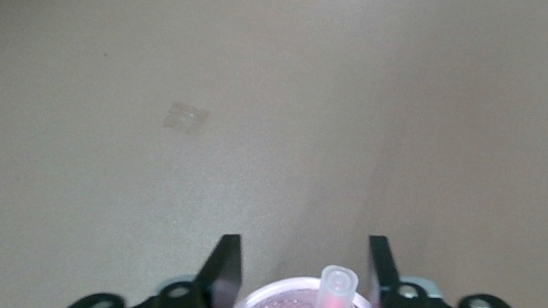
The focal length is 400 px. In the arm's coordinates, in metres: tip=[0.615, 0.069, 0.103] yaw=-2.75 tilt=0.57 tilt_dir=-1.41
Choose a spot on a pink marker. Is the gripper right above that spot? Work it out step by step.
Pink marker: pixel (338, 286)
Spot straight below the gripper: (290, 274)
Gap right in the picture ~ 0.012 m
Gap up in the picture ~ -0.013 m
Picture right, in the arm's axes = (cos(yaw), sin(yaw)) = (cos(-2.75), sin(-2.75)) = (-0.924, -0.382)
Picture up, in the arm's axes = (-sin(yaw), cos(yaw)) = (0.382, -0.924)
Move = gap right * picture right + gap up * picture up = 0.012 * (-0.924, -0.382) + (-0.013) * (0.382, -0.924) = (-0.016, 0.007) m
New position = tip + move = (0.615, 0.069) + (-0.016, 0.007) = (0.599, 0.076) m
Length of the move = sqrt((-0.016)**2 + 0.007**2) = 0.017 m
Lined up (within 0.02 m)? 0.017 < 0.02, so yes
